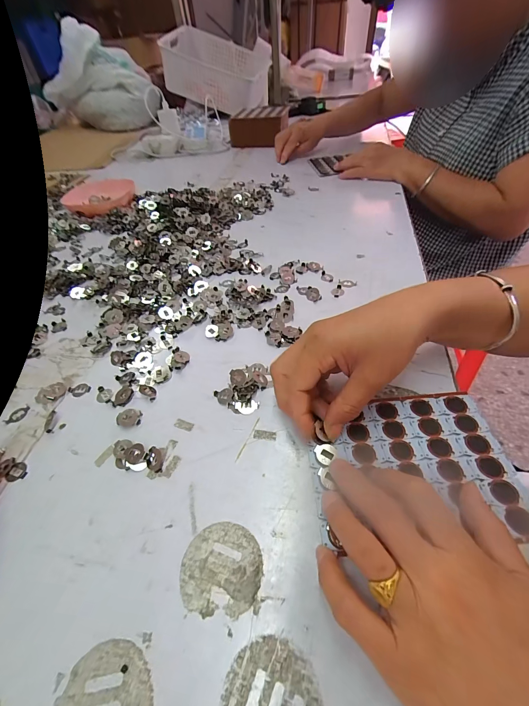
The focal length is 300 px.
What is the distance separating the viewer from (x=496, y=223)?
52.3 centimetres

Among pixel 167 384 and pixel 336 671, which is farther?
pixel 167 384

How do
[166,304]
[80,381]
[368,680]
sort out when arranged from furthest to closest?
1. [166,304]
2. [80,381]
3. [368,680]

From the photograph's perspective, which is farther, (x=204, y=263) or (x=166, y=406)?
(x=204, y=263)

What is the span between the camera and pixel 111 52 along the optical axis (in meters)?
1.126

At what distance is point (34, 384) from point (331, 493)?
1.067ft

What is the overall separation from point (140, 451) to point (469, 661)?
9.42 inches

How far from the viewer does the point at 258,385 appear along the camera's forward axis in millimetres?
291

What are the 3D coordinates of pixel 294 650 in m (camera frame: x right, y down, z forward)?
(0.017, 0.171, 0.170)

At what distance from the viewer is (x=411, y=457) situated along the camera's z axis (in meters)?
0.235

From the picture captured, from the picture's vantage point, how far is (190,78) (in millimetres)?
1109

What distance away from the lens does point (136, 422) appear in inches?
10.90

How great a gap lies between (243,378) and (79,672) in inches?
8.65

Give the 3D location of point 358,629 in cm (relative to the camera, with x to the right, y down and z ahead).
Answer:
(4.8, 14.1, 15.1)

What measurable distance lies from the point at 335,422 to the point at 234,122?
2.978ft

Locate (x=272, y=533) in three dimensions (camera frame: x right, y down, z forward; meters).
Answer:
(0.005, 0.128, 0.210)

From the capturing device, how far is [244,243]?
48.4cm

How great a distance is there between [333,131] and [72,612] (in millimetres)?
1057

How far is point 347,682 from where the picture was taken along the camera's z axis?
0.161m

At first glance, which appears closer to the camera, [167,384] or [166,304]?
[167,384]

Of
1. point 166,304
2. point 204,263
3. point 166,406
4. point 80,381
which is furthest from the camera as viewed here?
point 204,263

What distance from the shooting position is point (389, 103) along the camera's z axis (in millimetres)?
848

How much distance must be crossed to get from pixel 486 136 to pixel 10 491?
2.690ft
